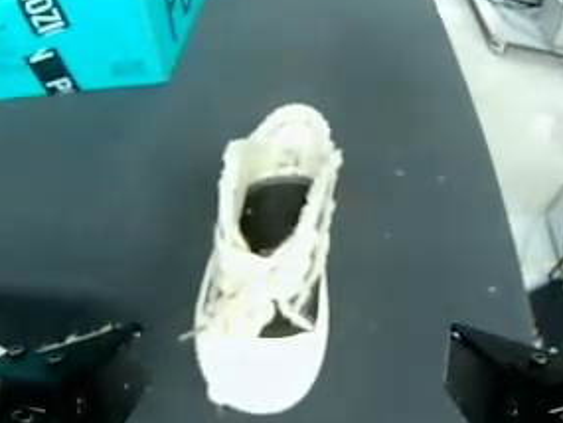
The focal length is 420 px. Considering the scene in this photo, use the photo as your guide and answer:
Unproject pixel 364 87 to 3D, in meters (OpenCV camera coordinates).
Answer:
(0.099, -0.147, 0.477)

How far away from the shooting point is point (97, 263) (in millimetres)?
361

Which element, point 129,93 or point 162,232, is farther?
point 129,93

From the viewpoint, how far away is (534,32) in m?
1.700

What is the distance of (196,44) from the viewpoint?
536 mm

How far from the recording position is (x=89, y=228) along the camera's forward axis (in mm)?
382

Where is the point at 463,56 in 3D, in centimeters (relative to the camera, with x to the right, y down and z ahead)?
(82.5, -69.8, 167.8)

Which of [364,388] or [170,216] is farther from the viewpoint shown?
[170,216]

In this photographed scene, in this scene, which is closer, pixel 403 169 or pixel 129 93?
pixel 403 169

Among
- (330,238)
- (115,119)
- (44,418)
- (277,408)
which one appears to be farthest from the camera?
(115,119)

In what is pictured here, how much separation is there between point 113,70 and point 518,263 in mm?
498

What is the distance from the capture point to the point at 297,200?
0.306m

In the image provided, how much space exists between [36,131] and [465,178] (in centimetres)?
50.8

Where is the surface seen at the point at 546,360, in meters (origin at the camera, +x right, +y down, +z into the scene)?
(0.056, 0.033, 0.072)

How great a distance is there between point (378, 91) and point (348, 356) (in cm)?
30.9

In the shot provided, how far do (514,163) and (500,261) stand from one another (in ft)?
3.933

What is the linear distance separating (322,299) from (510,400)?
9.19 inches

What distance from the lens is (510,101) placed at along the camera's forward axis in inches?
59.57

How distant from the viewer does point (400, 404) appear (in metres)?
0.289

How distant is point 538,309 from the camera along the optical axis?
3.088 ft

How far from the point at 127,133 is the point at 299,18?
302mm

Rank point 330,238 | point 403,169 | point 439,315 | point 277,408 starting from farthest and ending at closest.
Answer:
point 403,169 → point 330,238 → point 439,315 → point 277,408

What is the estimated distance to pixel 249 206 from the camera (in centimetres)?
31.3
